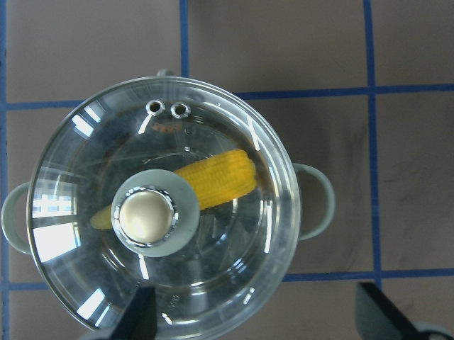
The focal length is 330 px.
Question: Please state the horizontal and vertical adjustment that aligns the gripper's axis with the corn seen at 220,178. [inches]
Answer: 0.8 in left; 1.3 in up

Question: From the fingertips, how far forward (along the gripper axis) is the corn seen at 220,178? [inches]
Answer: About 6.7 in

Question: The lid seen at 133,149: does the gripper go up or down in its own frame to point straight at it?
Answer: Up

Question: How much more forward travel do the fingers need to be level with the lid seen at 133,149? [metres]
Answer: About 0.210 m

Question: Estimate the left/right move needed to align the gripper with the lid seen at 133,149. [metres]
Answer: 0.118 m left

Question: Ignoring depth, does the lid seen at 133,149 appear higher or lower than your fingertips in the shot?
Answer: Higher

